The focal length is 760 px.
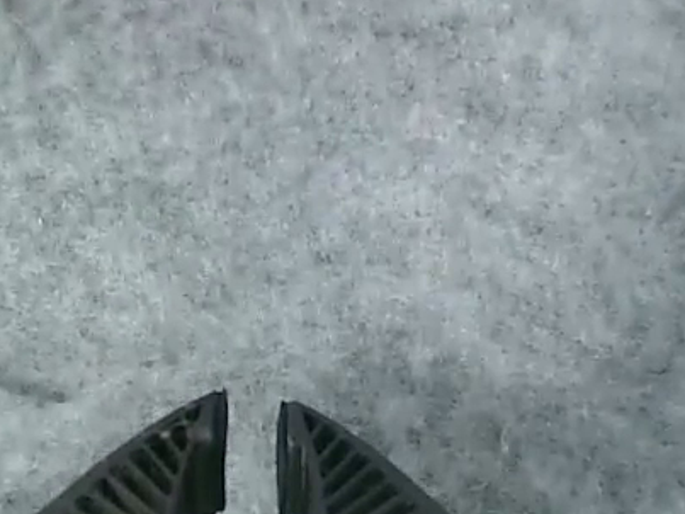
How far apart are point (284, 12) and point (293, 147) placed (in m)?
0.036

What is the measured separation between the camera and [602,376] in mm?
162

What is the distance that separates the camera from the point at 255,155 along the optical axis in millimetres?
178

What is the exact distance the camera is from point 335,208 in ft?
0.571

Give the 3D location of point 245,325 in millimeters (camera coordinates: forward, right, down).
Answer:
(165, -21, 15)

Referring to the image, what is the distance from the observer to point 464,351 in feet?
0.536

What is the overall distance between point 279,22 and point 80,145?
56 mm

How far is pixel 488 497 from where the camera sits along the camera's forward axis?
153mm

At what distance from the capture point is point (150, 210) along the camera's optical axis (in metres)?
0.173

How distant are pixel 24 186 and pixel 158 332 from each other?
48 mm

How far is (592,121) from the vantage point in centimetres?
18.2

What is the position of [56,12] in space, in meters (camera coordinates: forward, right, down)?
(0.190, -0.070, -0.060)

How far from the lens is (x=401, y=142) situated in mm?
180

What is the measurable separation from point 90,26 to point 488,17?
97 millimetres

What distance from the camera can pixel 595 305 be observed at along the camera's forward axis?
0.167 m

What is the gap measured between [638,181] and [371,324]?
0.068 m

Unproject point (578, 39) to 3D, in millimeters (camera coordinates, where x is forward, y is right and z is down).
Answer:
(189, 56, -51)
